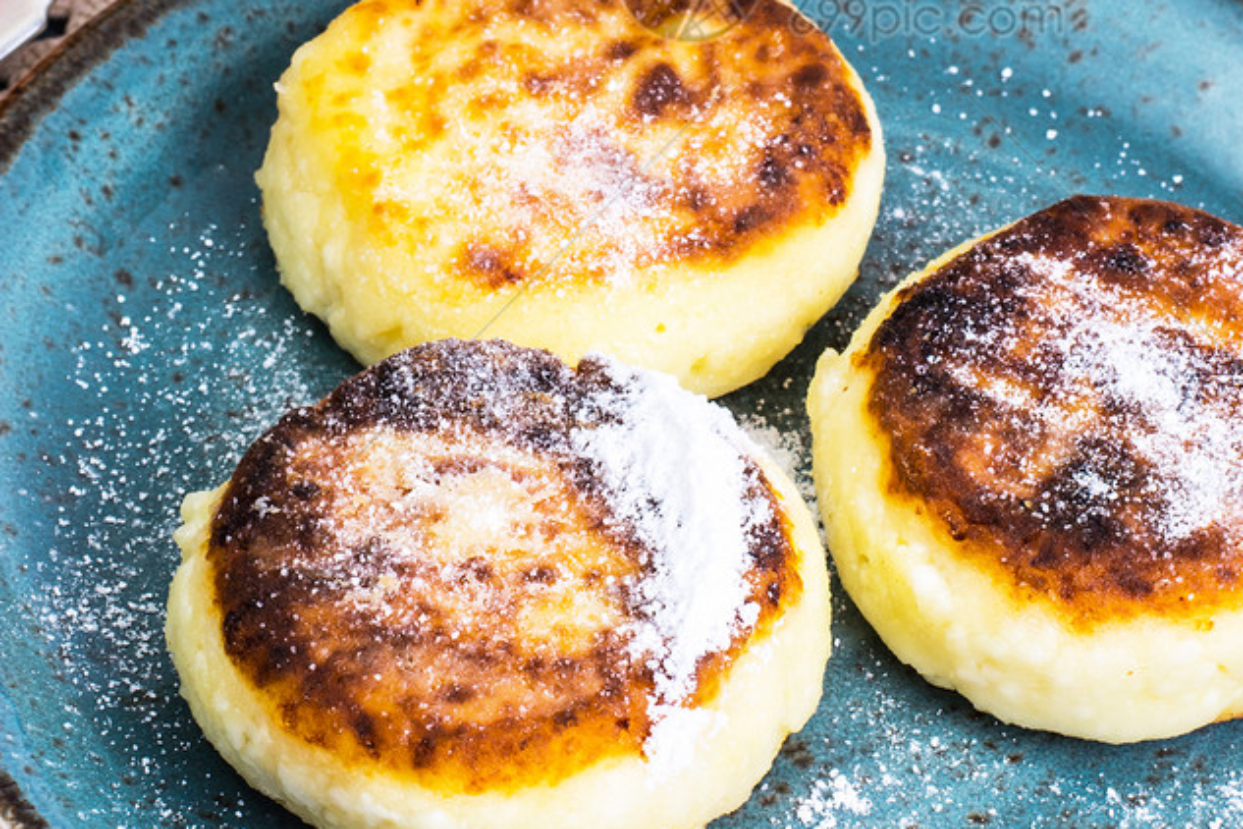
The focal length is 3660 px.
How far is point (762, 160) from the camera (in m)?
0.455
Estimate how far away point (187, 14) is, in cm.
47.7
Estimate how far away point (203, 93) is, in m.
0.475
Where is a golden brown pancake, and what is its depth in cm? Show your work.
Location: (499, 623)
Endpoints: (173, 607), (827, 639)
Span in the image = sqrt((827 - 173)**2 + (639 - 607)**2) = 655 px
Real span ~ 7.3 cm
Depth = focal length * real span / span in the image = 3660 * 7.3 / 655 = 40.8 cm
